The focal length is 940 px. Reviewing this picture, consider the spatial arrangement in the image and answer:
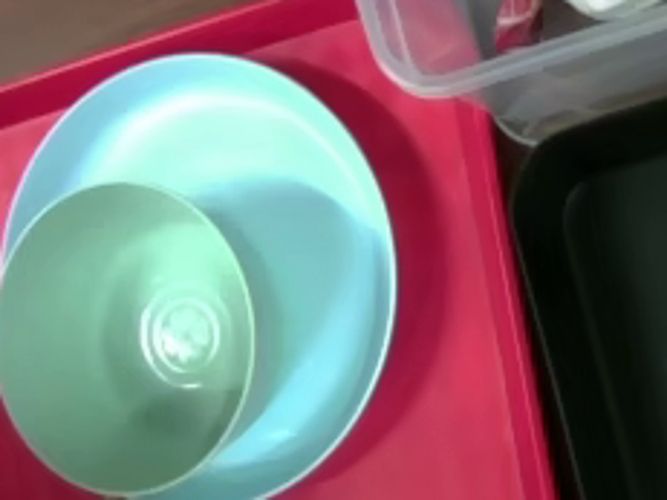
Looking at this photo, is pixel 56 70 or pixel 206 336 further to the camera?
pixel 56 70

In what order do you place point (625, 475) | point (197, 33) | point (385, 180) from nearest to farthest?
point (625, 475), point (385, 180), point (197, 33)

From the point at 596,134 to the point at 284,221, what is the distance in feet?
0.445

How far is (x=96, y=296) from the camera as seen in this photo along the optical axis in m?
0.419

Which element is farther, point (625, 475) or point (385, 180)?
point (385, 180)

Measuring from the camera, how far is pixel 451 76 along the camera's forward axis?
0.262 meters

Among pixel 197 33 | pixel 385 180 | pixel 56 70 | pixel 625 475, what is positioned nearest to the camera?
pixel 625 475

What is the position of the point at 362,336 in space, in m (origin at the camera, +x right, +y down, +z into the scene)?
(0.013, 0.034, 0.371)

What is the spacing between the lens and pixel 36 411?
39.3 centimetres

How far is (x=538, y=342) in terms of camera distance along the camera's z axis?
31.6 centimetres

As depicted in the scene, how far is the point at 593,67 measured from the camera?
0.268m

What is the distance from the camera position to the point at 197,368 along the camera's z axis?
405 mm

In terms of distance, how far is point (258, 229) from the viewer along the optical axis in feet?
1.299

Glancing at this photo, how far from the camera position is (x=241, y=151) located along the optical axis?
400 millimetres

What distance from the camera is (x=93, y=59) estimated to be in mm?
423

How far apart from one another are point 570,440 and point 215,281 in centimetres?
16.8

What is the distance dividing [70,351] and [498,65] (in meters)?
0.237

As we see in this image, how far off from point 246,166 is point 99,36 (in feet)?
0.334

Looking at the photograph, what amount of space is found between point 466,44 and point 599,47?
3.93 inches

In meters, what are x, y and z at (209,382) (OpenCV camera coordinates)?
(-0.050, 0.056, 0.402)

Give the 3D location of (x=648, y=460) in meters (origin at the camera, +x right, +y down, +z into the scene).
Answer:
(0.114, 0.076, 0.323)
